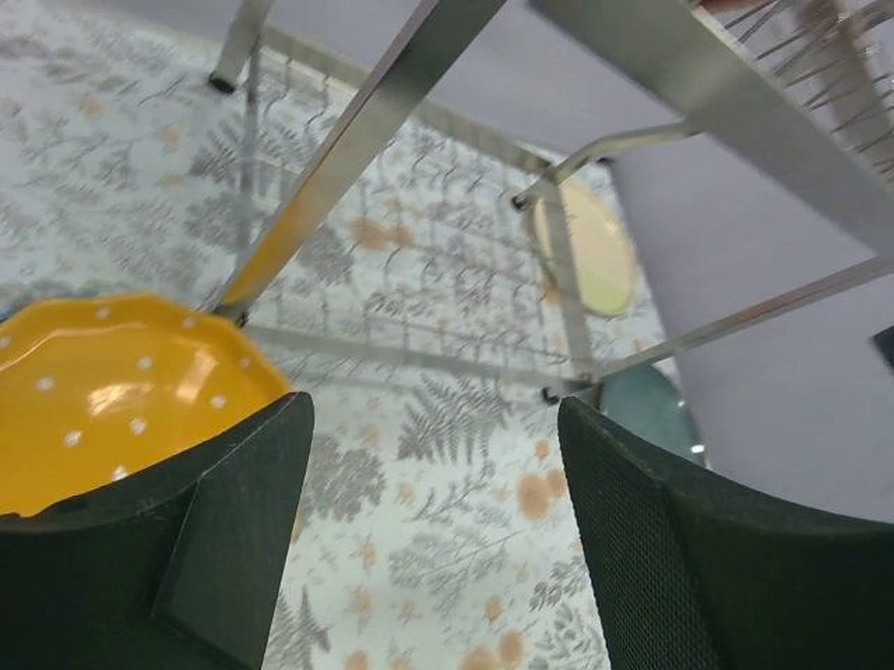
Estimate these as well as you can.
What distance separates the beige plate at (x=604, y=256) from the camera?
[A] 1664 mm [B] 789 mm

[B]

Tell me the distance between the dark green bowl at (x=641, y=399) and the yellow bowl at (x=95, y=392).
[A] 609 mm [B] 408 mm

[A]

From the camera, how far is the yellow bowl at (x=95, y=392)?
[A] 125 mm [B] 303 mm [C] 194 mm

[B]

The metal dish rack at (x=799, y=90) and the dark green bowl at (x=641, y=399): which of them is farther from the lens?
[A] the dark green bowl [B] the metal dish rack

[A]

